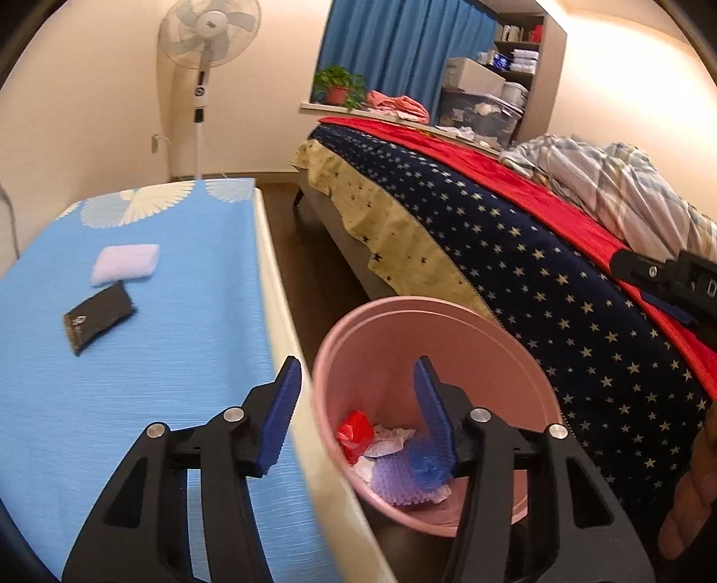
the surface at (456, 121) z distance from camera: 1987mm
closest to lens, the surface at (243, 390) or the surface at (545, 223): the surface at (243, 390)
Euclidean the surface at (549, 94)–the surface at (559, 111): 249mm
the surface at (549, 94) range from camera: 1614mm
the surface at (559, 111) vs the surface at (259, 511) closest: the surface at (259, 511)
